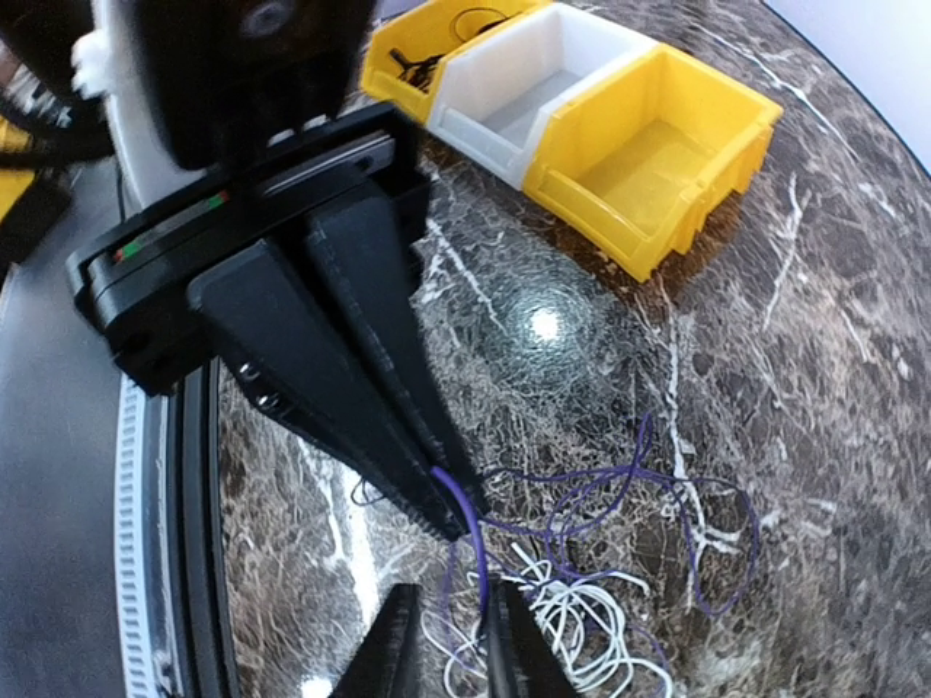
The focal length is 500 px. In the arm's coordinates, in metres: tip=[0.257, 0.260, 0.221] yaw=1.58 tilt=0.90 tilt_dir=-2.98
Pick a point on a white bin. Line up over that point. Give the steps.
White bin: at (499, 95)
Spot straight below the gripper: (453, 603)
Gap right in the picture ≈ 0.011 m
Gap up in the picture ≈ 0.410 m
Picture right, in the arm's axes = (cos(yaw), sin(yaw)) = (cos(1.58), sin(1.58)) = (-0.009, 1.000)
Picture up, in the arm's axes = (-sin(yaw), cos(yaw)) = (-1.000, -0.009)
Move = gap right × picture right + gap up × picture up = 0.011 × (-0.009, 1.000) + 0.410 × (-1.000, -0.009) = (-0.410, 0.007) m
Goal = tip + move = (0.257, 0.260) + (-0.410, 0.007) = (-0.153, 0.267) m
Distance to move = √((-0.410)² + 0.007²) = 0.410 m
Lined up already (within 0.02 m)? 0.410 ≥ 0.02, so no
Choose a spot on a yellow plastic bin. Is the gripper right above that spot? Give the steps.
Yellow plastic bin: at (642, 156)
Spot straight below the gripper: (453, 603)
Gap right in the picture ≈ 0.128 m
Gap up in the picture ≈ 0.322 m
Picture right, in the arm's axes = (cos(yaw), sin(yaw)) = (cos(1.58), sin(1.58)) = (-0.009, 1.000)
Picture up, in the arm's axes = (-sin(yaw), cos(yaw)) = (-1.000, -0.009)
Move = gap right × picture right + gap up × picture up = 0.128 × (-0.009, 1.000) + 0.322 × (-1.000, -0.009) = (-0.323, 0.125) m
Goal = tip + move = (0.257, 0.260) + (-0.323, 0.125) = (-0.066, 0.385) m
Distance to move = √((-0.323)² + 0.125²) = 0.346 m
Lined up (within 0.02 m)? 0.346 ≥ 0.02, so no
